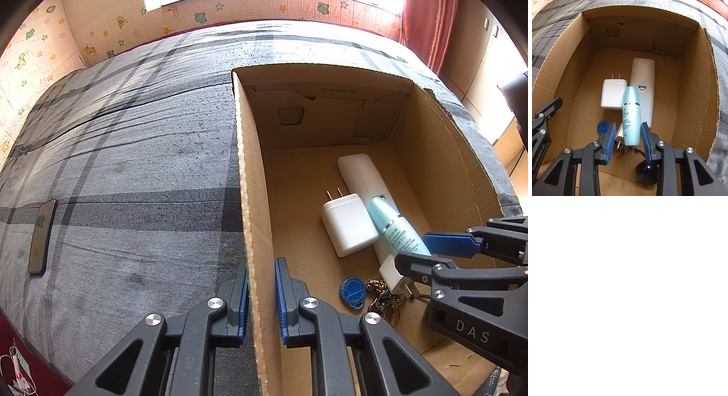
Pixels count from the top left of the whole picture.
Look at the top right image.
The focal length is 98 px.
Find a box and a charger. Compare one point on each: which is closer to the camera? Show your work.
Box: pixel (693, 93), depth ≈ 12.0 cm
Charger: pixel (613, 94), depth ≈ 15.8 cm
Compare the depths: 12.0 < 15.8
Answer: box
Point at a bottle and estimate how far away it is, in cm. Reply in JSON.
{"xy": [631, 116], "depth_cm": 12.1}
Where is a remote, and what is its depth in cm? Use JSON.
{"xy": [643, 85], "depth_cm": 16.5}
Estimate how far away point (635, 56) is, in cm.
20.0
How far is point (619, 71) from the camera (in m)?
0.20
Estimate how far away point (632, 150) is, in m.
0.16
